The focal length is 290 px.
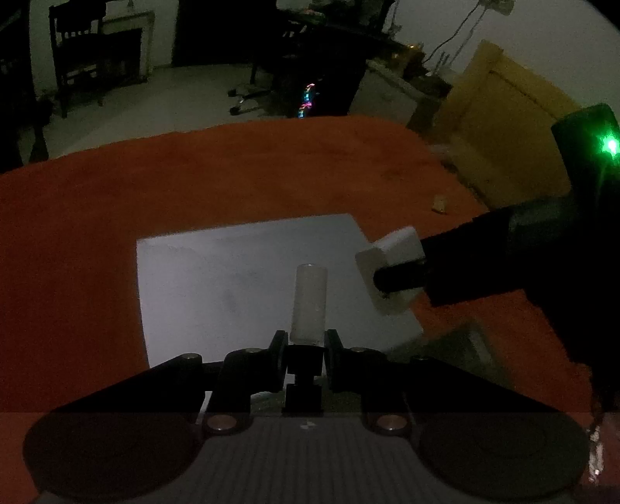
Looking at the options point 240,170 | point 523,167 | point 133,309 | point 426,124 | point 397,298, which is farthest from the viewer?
point 426,124

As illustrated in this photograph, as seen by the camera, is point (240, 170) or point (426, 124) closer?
point (240, 170)

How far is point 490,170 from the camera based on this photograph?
31.21 inches

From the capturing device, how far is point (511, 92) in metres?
0.630

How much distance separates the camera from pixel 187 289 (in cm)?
35.2

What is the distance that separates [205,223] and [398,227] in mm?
368

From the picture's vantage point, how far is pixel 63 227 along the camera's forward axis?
359 millimetres

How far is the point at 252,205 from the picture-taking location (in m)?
0.496

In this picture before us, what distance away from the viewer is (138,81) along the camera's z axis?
5.787ft

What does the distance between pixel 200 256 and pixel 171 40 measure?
273.7 cm

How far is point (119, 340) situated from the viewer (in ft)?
0.973

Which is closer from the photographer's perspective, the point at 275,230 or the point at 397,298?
the point at 397,298

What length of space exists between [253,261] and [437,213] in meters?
0.471

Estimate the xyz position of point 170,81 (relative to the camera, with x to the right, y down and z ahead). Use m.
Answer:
(-1.170, -1.567, 1.845)

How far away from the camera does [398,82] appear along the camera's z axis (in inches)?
37.35

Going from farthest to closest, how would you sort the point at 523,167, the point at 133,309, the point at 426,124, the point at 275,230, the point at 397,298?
the point at 426,124 > the point at 523,167 > the point at 275,230 > the point at 133,309 > the point at 397,298

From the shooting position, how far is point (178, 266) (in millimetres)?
367

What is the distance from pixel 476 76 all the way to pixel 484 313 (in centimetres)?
80.2

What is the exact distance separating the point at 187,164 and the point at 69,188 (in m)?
0.260

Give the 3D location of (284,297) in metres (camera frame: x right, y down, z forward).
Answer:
(-0.034, 0.039, 0.383)

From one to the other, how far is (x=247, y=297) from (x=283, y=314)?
0.168 feet

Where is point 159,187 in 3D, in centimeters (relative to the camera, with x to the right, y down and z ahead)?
(-27.8, -15.0, 46.9)

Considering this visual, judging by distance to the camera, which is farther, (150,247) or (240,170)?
(240,170)
